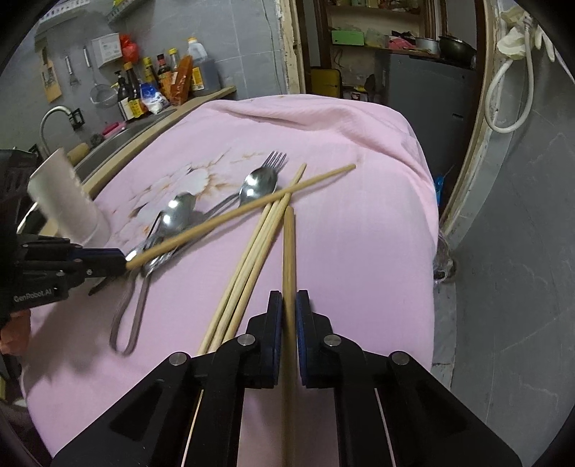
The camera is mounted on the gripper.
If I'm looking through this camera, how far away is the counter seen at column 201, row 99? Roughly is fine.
It's 61 centimetres away.
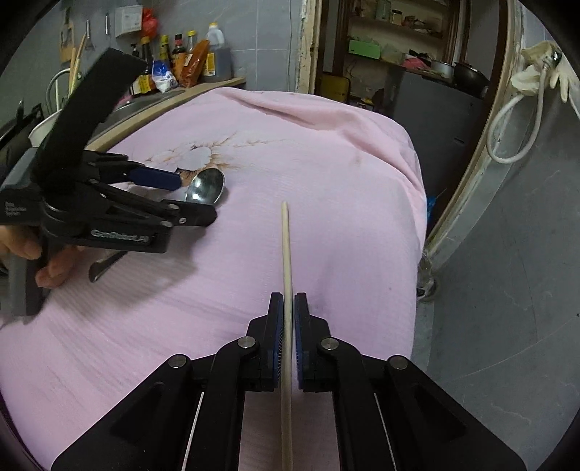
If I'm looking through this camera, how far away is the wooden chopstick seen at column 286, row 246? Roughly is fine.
It's 16 centimetres away.
